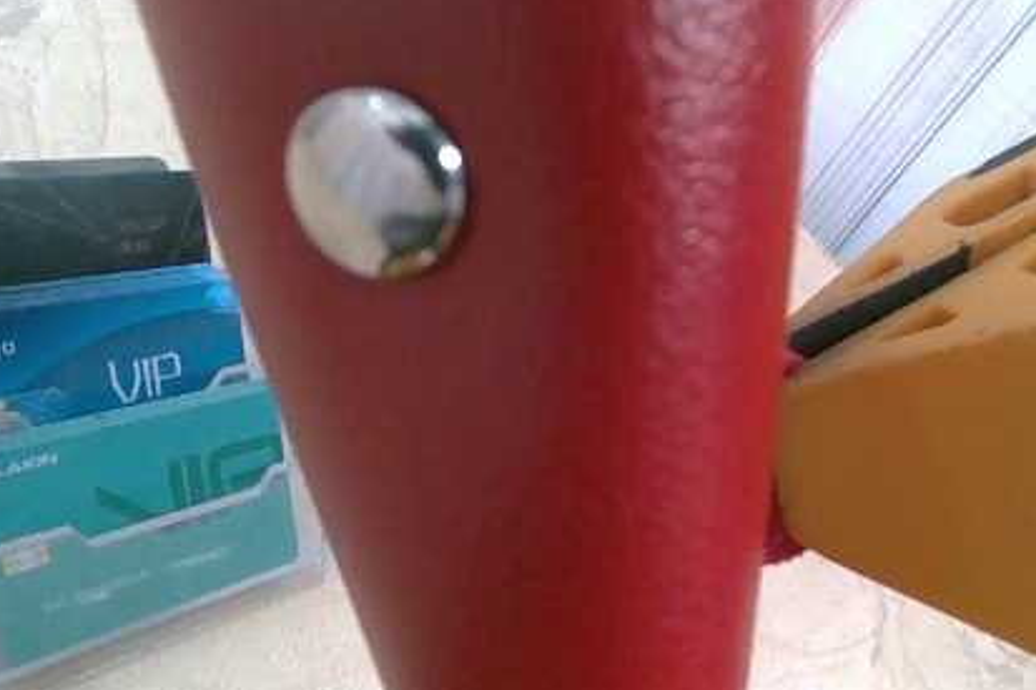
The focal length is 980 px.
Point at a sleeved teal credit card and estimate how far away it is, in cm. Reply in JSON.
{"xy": [114, 520], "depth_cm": 25.9}
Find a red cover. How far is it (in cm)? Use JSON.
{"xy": [533, 425], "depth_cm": 3.6}
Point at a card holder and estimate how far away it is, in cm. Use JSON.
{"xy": [31, 613], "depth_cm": 24.4}
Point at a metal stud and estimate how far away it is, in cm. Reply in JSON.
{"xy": [377, 176], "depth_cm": 3.4}
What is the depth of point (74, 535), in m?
0.249
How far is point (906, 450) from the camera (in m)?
0.077
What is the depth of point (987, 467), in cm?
7.2
